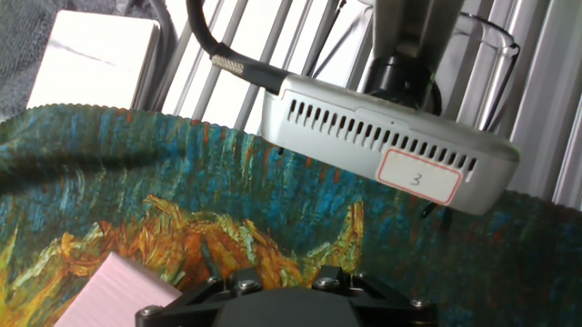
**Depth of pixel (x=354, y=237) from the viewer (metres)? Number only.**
0.313

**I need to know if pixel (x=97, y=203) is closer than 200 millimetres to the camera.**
No.

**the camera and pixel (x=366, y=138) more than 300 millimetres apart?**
No.

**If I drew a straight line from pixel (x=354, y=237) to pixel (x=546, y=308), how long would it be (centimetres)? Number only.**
13.6

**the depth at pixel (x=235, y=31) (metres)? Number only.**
0.366

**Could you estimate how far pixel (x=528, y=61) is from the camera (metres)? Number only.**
0.313

